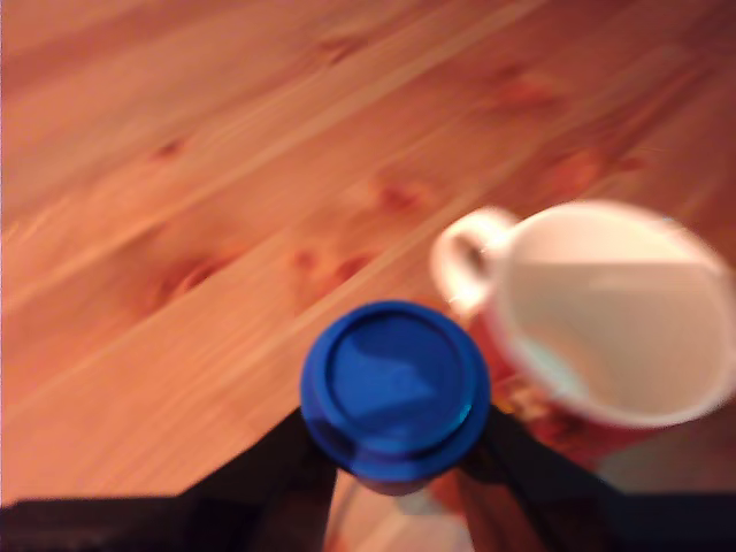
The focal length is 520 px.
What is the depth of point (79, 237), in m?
0.27
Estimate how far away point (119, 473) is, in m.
0.21
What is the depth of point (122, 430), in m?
0.22
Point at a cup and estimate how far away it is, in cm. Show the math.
Position in the image: (397, 385)
Edge pixels: (328, 326), (460, 458)
Size in the image = √((460 − 328)² + (458 − 326)²) = 187 px
True size ≈ 3.4 cm
Depth = focal length × true size / size in the image = 520 × 3.4 / 187 = 9.5 cm
